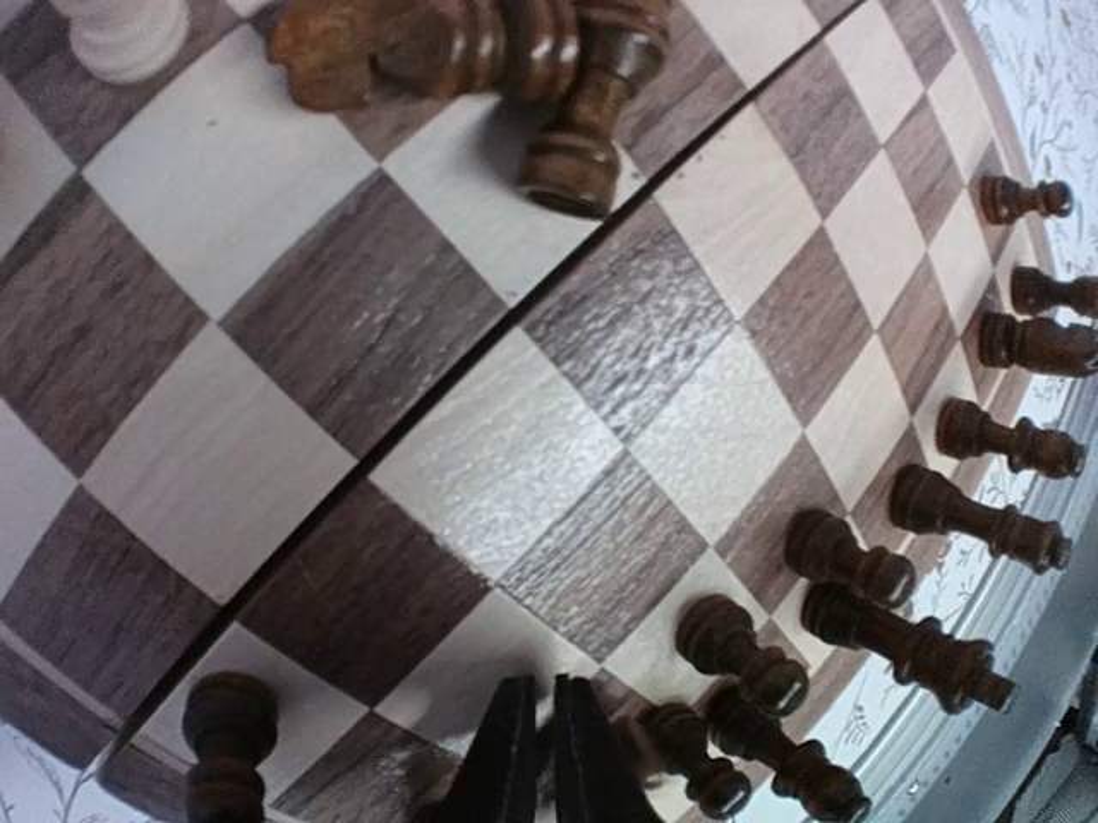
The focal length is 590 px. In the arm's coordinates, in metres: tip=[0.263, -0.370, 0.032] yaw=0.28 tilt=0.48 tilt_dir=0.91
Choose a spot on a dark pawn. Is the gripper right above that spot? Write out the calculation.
Dark pawn: pixel (714, 638)
Where the gripper would land: (538, 687)
Offset right in the picture ≈ 0.032 m
Offset up in the picture ≈ 0.006 m
Picture right, in the arm's axes = (cos(yaw), sin(yaw)) = (cos(0.28), sin(0.28)) = (0.961, 0.276)
Picture up, in the arm's axes = (-sin(yaw), cos(yaw)) = (-0.276, 0.961)
Move = offset right × picture right + offset up × picture up = 0.032 × (0.961, 0.276) + 0.006 × (-0.276, 0.961) = (0.029, 0.015) m
Goal = tip + move = (0.263, -0.370) + (0.029, 0.015) = (0.292, -0.355) m
Length of the move = √(0.029² + 0.015²) = 0.033 m
Lined up (within 0.02 m)? 0.033 ≥ 0.02, so no
